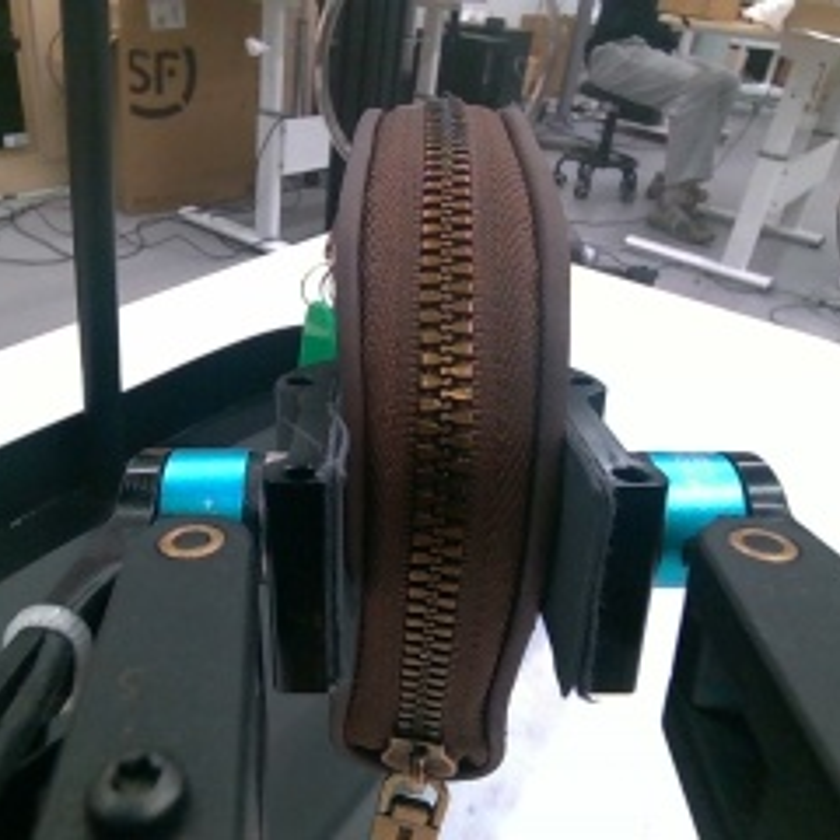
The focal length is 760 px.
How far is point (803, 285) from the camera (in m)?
2.560
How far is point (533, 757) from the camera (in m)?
0.196
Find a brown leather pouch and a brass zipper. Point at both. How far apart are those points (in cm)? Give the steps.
Brown leather pouch: pixel (453, 229), depth ≈ 8.7 cm
Brass zipper: pixel (414, 796), depth ≈ 10.2 cm
Gap in the image plane ≈ 7.3 cm
Depth gap = 10.2 − 8.7 = 1.5 cm
Straight-line distance = √(gap in the image plane² + depth gap²) = √(7.3² + 1.5²) = 7.5 cm
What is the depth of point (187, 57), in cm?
222.1
